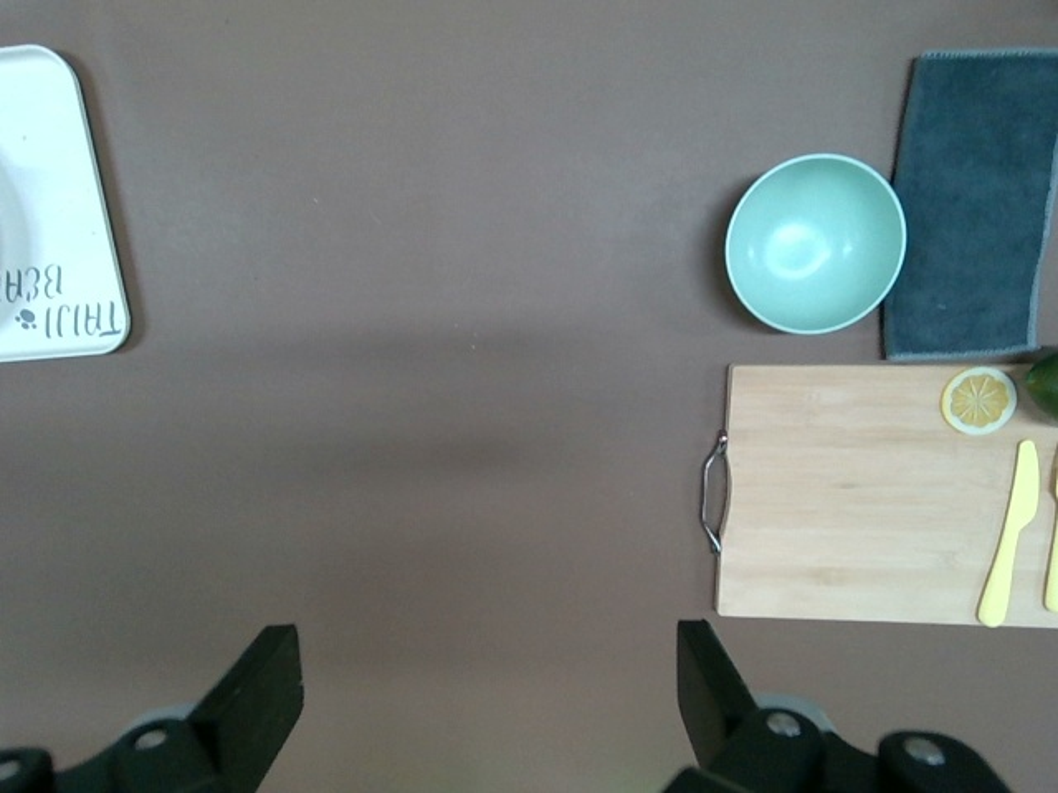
For grasp planning, which is the physically smaller object: the blue bowl at column 817, row 232 or the lemon slice at column 979, row 400?
=> The lemon slice.
In this photo, with respect to the blue bowl at column 817, row 232, does the lemon slice at column 979, row 400 appear left or right?
=> Right.
If the wooden board at column 865, row 511 were slid to the blue bowl at column 817, row 232, which way would it move in the image, down or up?
=> Up.
quick one: in the image, would the lemon slice at column 979, row 400 go down or up to get to the blue bowl at column 817, row 232?
=> Up.
Assuming the camera doesn't move, which way should the wooden board at column 865, row 511 be pushed sideways so it sits in the horizontal centre of the image?
=> Left.
